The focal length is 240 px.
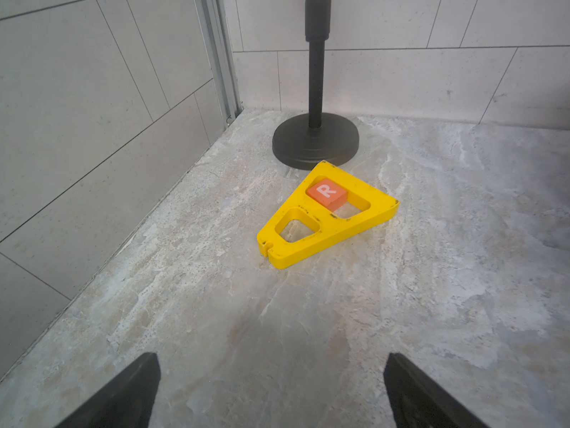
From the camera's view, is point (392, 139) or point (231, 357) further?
point (392, 139)

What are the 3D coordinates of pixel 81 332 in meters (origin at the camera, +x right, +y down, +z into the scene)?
(-0.164, 0.089, 0.182)

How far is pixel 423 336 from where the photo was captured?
16.2 centimetres

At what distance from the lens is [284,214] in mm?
228

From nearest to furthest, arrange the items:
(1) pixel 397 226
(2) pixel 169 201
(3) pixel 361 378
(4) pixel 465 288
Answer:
(3) pixel 361 378
(4) pixel 465 288
(1) pixel 397 226
(2) pixel 169 201

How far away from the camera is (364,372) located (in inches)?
5.91

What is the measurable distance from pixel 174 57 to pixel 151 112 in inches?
2.97

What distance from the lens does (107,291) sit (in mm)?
206

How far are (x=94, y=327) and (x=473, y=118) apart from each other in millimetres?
494

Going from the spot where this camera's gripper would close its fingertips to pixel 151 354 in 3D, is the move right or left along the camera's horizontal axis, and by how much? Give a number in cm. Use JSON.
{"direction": "left", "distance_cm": 4.7}

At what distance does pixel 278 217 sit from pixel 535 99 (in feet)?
1.249

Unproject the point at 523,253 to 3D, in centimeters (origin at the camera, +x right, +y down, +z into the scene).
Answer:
(18.9, 2.9, 19.7)

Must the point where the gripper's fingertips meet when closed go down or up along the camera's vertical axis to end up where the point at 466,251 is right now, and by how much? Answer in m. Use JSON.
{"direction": "up", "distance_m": 0.024}

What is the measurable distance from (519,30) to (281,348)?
430 mm

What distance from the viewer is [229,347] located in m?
0.166

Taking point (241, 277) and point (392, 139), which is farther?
point (392, 139)

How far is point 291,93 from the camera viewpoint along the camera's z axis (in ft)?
1.344

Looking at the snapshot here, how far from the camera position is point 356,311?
0.176 m

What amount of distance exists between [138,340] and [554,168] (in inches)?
16.36

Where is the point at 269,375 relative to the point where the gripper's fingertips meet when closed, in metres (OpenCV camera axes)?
(-0.006, 0.046, 0.059)

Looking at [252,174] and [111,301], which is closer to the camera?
[111,301]

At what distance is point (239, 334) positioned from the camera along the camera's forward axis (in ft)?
0.562

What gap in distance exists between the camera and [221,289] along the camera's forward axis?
197 millimetres

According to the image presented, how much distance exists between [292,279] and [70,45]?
0.277 metres

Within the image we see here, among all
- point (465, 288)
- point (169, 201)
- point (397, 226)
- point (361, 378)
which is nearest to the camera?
point (361, 378)

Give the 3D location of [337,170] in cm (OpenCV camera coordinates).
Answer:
(5.7, -4.4, 26.4)

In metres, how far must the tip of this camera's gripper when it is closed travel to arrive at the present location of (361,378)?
0.086
